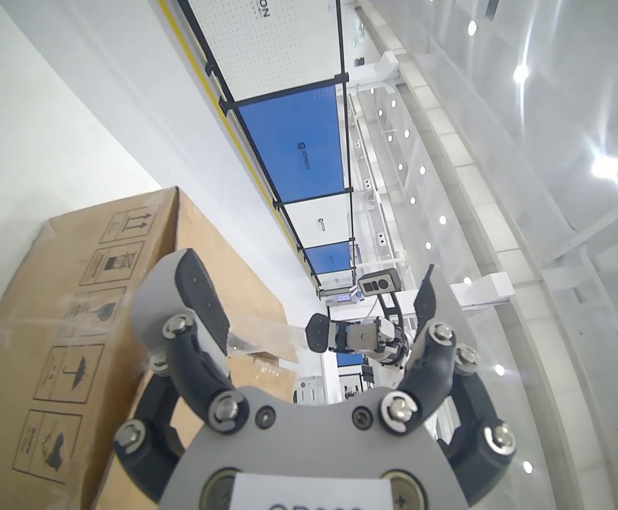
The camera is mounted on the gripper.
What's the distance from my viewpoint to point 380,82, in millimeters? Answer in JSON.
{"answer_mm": 6455}
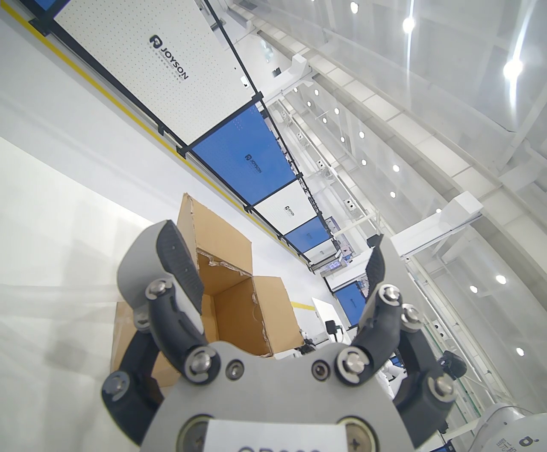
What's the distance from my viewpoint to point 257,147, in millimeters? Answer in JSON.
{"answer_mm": 2797}
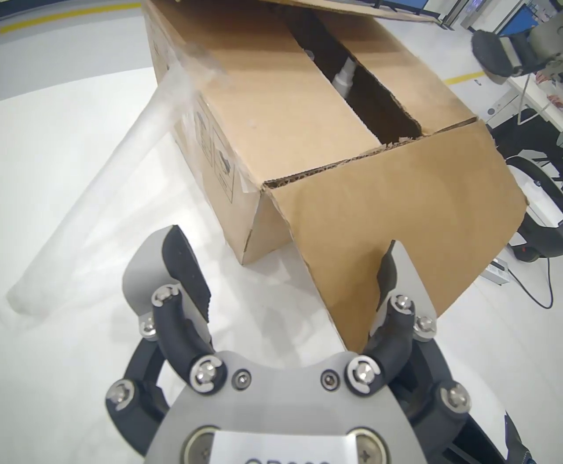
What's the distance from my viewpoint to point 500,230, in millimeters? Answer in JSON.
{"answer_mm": 172}
